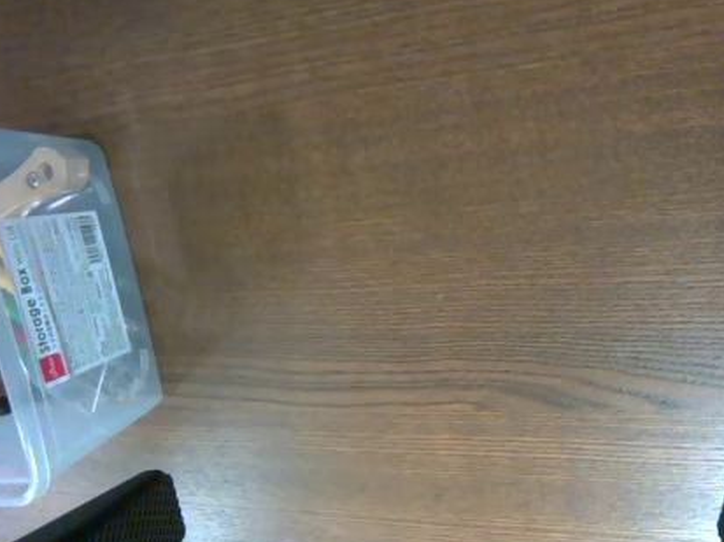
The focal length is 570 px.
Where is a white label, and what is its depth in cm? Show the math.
Location: (56, 260)
Edges: (45, 216), (86, 368)
Apparent span = sqrt((86 - 45)^2 + (368 - 216)^2) = 157 px
Real span: about 7.9 cm
Distance = focal length * real span / apparent span = 570 * 7.9 / 157 = 28.7 cm
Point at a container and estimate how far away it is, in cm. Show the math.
Location: (21, 232)
Edges: (24, 134), (24, 502)
Apparent span = 502 - 134 = 368 px
Real span: about 17.7 cm
Distance = focal length * real span / apparent span = 570 * 17.7 / 368 = 27.4 cm
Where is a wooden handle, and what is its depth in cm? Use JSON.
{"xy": [53, 172], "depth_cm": 28.9}
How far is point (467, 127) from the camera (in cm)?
27.9
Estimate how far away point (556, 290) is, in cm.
28.6
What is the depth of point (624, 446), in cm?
29.5
